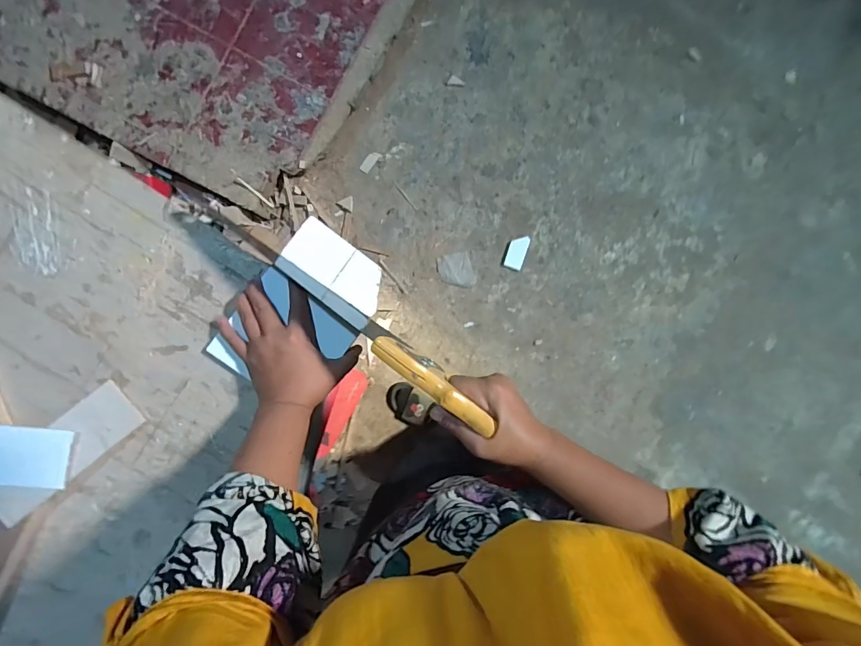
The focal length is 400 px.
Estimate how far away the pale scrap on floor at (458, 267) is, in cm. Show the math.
Edges: (436, 269), (474, 269)
Actual span ~ 11.3 cm
Span in pixels = 474 - 436 = 38 px
Distance from the camera = focal length * actual span / span in pixels = 400 * 11.3 / 38 = 118.9 cm
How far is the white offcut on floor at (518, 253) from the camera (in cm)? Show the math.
Edges: (525, 235), (513, 270)
Actual span ~ 10.9 cm
Span in pixels = sqrt((525 - 513)**2 + (270 - 235)**2) = 37 px
Distance from the camera = focal length * actual span / span in pixels = 400 * 10.9 / 37 = 117.8 cm
